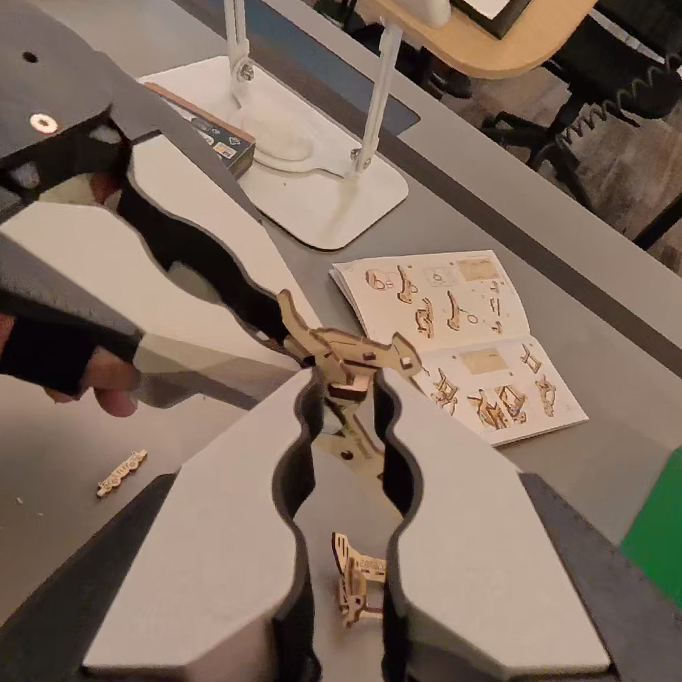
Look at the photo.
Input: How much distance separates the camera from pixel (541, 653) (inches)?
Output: About 2.3in.
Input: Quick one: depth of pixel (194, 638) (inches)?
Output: About 2.4in.
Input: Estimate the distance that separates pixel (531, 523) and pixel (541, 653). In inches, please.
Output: About 0.9in.
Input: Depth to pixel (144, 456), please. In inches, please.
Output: About 10.5in.
